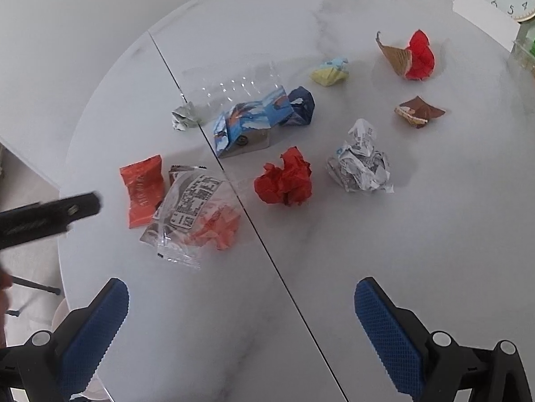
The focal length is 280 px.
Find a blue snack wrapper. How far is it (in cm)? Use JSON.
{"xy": [302, 99], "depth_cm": 28.2}
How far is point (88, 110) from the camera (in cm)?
42.6
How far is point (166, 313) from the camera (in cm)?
23.7
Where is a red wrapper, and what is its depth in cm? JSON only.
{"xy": [287, 186], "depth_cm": 23.6}
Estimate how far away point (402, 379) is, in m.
0.060
